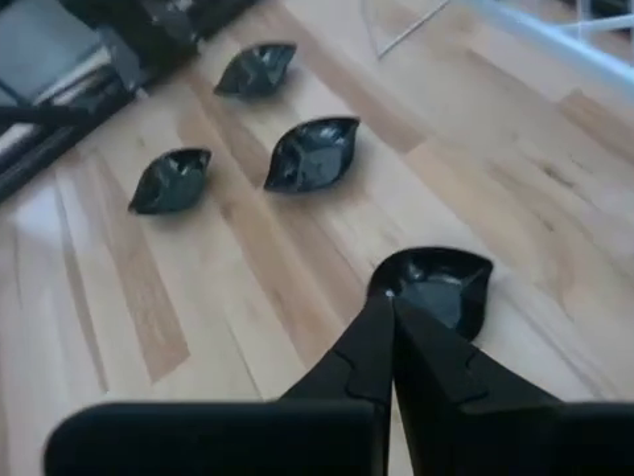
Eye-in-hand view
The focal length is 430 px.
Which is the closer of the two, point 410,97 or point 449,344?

point 449,344

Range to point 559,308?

around 293 millimetres

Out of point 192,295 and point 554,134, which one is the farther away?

point 192,295

